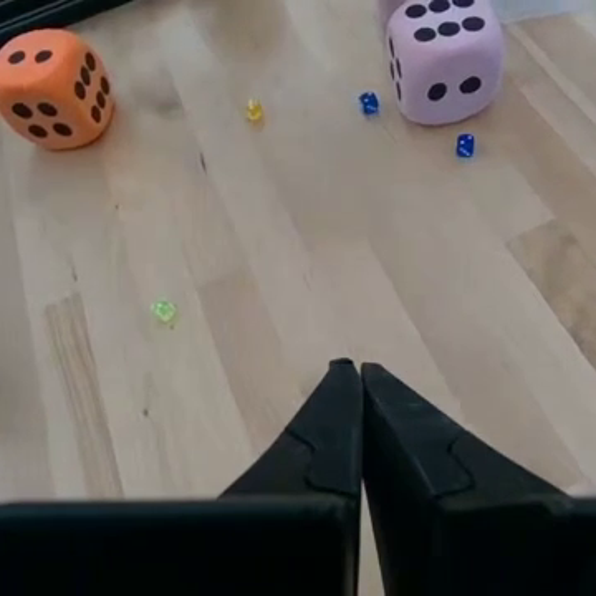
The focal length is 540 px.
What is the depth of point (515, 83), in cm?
48.3
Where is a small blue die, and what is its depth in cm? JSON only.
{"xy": [467, 141], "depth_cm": 44.8}
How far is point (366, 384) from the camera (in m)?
0.093
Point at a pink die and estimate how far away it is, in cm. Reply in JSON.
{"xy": [444, 32], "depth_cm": 41.4}
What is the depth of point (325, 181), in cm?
46.6
